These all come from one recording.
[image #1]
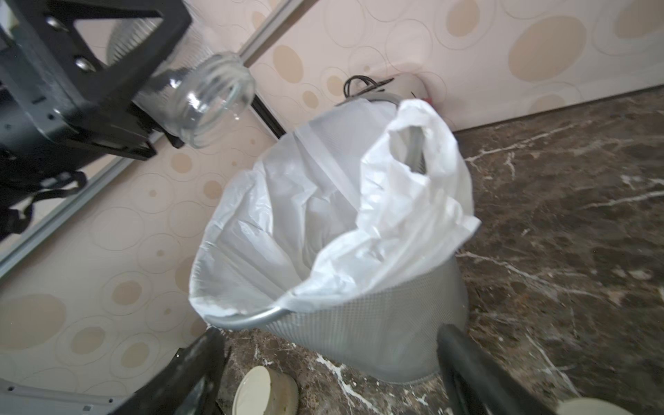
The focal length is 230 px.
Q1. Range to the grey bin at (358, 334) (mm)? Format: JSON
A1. {"value_mm": 210}

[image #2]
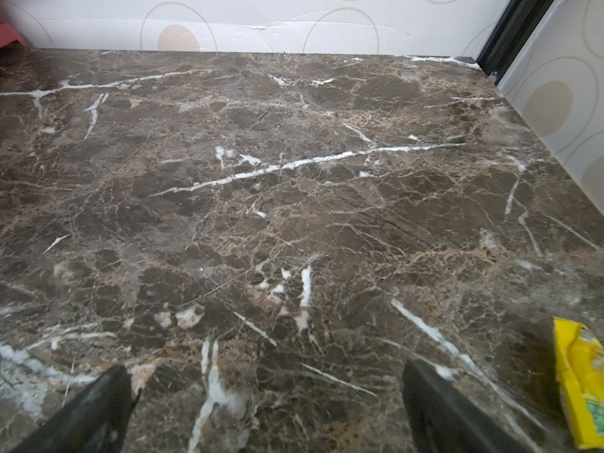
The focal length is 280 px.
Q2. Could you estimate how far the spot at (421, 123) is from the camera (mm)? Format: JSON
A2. {"value_mm": 288}

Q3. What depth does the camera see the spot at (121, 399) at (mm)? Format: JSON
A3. {"value_mm": 85}

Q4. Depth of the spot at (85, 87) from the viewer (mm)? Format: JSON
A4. {"value_mm": 271}

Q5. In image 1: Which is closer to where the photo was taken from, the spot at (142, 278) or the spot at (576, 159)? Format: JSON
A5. {"value": "spot at (576, 159)"}

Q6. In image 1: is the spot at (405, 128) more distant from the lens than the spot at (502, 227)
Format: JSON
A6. {"value": false}

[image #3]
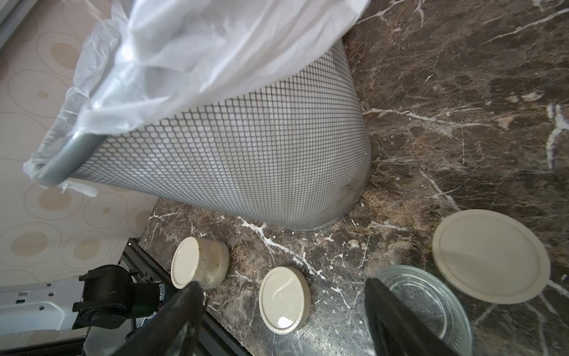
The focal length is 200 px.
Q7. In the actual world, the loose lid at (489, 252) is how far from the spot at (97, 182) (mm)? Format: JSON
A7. {"value_mm": 319}

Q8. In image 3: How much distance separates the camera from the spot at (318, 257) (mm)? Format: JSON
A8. {"value_mm": 294}

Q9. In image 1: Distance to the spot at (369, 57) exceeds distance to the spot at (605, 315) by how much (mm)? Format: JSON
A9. {"value_mm": 326}

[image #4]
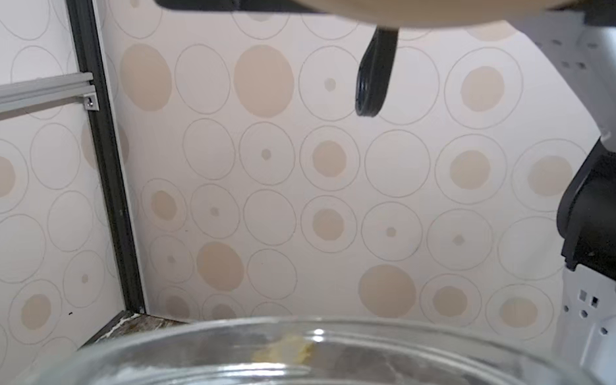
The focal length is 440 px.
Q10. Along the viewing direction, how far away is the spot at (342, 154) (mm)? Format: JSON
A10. {"value_mm": 737}

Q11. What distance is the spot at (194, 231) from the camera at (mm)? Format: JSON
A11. {"value_mm": 871}

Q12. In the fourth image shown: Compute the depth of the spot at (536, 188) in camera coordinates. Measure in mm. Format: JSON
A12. {"value_mm": 662}

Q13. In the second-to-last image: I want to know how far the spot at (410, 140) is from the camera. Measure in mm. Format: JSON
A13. {"value_mm": 280}

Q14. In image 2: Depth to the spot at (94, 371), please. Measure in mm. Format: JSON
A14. {"value_mm": 138}

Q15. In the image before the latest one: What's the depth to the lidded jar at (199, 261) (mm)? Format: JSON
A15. {"value_mm": 329}

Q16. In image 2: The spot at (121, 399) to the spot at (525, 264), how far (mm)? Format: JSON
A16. {"value_mm": 244}

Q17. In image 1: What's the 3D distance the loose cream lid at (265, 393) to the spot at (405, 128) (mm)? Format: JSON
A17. {"value_mm": 393}

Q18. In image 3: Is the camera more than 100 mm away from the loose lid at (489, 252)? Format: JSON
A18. {"value": true}

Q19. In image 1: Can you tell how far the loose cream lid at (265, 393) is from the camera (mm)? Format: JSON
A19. {"value_mm": 347}

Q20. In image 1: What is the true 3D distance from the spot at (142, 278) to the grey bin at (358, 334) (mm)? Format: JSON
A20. {"value_mm": 683}

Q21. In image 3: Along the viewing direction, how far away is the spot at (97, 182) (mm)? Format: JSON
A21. {"value_mm": 114}

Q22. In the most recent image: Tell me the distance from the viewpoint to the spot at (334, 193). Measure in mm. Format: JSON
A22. {"value_mm": 760}

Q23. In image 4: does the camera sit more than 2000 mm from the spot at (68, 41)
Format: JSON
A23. {"value": false}

